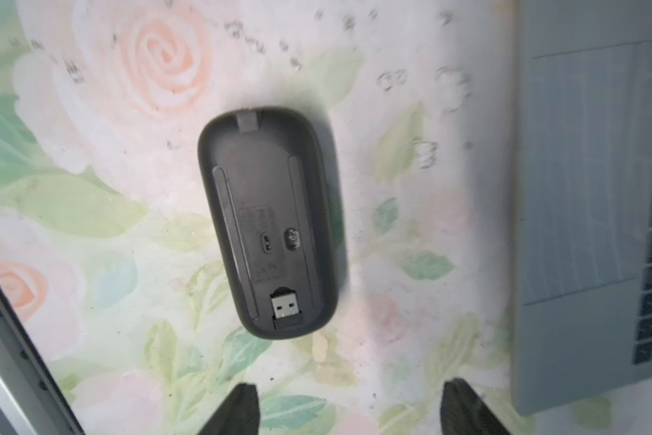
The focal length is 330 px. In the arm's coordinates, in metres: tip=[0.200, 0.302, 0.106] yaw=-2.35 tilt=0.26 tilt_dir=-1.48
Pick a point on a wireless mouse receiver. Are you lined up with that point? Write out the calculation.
Wireless mouse receiver: at (286, 307)
Where the gripper would land: (317, 273)
Error right in the image: about -0.016 m
Error up in the image: about -0.018 m
Image right, in the arm's axes = (cos(yaw), sin(yaw)) = (cos(-2.35), sin(-2.35)) = (-0.703, -0.711)
Image up, in the arm's axes = (-sin(yaw), cos(yaw)) = (0.711, -0.703)
Move = error right * image right + error up * image up = -0.016 * (-0.703, -0.711) + (-0.018) * (0.711, -0.703) = (-0.002, 0.024) m
New position = tip + move = (0.200, 0.302) + (-0.002, 0.024) = (0.198, 0.326) m
Distance to move = sqrt((-0.002)^2 + 0.024^2) = 0.024 m
Lined up (within 0.02 m)? 0.024 >= 0.02, so no
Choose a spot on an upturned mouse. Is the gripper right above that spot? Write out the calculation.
Upturned mouse: at (274, 184)
Where the gripper would land: (317, 273)
Error right in the image: about -0.020 m
Error up in the image: about 0.043 m
Image right, in the arm's axes = (cos(yaw), sin(yaw)) = (cos(-2.35), sin(-2.35)) = (-0.703, -0.711)
Image up, in the arm's axes = (-sin(yaw), cos(yaw)) = (0.711, -0.703)
Move = error right * image right + error up * image up = -0.020 * (-0.703, -0.711) + 0.043 * (0.711, -0.703) = (0.045, -0.016) m
New position = tip + move = (0.200, 0.302) + (0.045, -0.016) = (0.245, 0.286) m
Distance to move = sqrt(0.045^2 + (-0.016)^2) = 0.048 m
Lined up (within 0.02 m)? 0.048 >= 0.02, so no
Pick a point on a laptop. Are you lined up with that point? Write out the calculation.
Laptop: at (590, 164)
Where the gripper would land: (317, 273)
Error right in the image: about 0.161 m
Error up in the image: about 0.044 m
Image right, in the arm's axes = (cos(yaw), sin(yaw)) = (cos(-2.35), sin(-2.35)) = (-0.703, -0.711)
Image up, in the arm's axes = (-sin(yaw), cos(yaw)) = (0.711, -0.703)
Move = error right * image right + error up * image up = 0.161 * (-0.703, -0.711) + 0.044 * (0.711, -0.703) = (-0.082, -0.145) m
New position = tip + move = (0.200, 0.302) + (-0.082, -0.145) = (0.118, 0.157) m
Distance to move = sqrt((-0.082)^2 + (-0.145)^2) = 0.167 m
Lined up (within 0.02 m)? 0.167 >= 0.02, so no
